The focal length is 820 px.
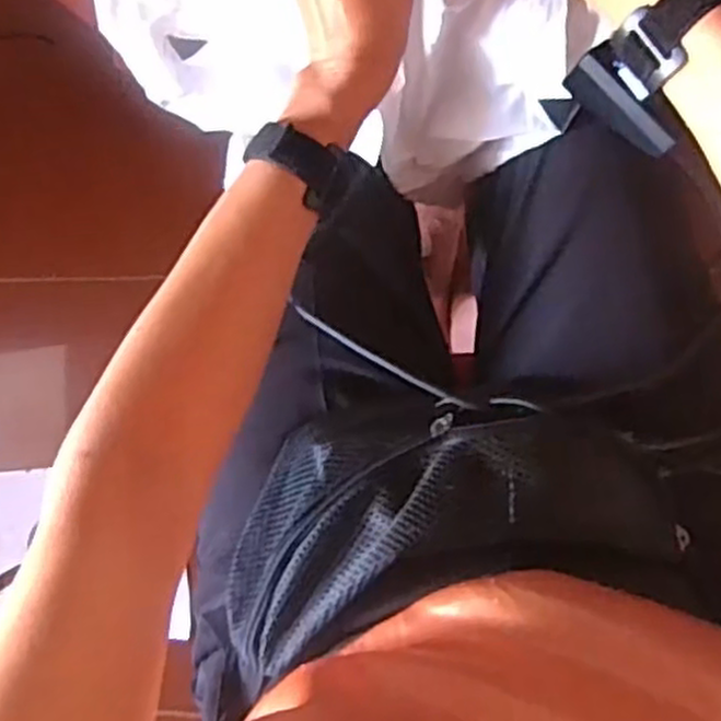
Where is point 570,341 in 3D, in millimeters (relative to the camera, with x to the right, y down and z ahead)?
(138, -16, 545)

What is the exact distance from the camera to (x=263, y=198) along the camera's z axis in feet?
1.322

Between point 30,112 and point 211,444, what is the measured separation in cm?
93.7

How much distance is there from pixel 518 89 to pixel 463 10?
0.065 meters

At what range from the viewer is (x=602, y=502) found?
0.447 meters

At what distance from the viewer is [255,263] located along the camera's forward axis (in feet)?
1.322

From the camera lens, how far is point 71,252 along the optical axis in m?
1.230

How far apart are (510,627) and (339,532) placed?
0.111 m

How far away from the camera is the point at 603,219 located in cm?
54.7

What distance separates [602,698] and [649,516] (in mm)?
162

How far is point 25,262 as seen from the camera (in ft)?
3.919

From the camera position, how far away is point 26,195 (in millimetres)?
1166

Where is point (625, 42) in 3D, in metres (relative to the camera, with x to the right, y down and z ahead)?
(0.128, -0.156, 0.387)

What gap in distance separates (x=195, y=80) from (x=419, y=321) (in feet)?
0.835

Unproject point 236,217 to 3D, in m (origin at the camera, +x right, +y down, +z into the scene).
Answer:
(-0.062, -0.074, 0.401)

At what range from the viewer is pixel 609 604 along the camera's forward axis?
1.203 feet

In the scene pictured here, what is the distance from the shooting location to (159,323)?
38.0cm

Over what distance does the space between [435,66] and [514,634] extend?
370 mm
